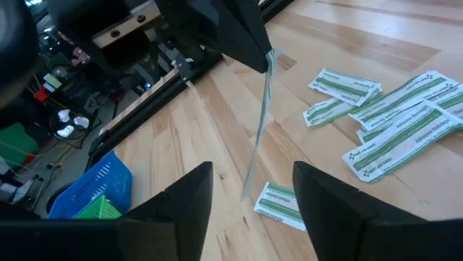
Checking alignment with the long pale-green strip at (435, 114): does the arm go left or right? right
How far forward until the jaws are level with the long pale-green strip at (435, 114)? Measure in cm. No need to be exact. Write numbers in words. nine centimetres
